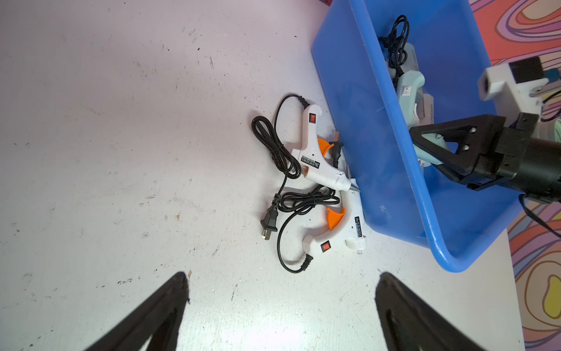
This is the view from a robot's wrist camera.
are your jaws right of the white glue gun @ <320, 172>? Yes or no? No
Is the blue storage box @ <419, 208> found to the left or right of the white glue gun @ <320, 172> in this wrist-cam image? Right
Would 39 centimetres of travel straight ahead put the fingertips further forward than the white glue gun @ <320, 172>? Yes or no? Yes
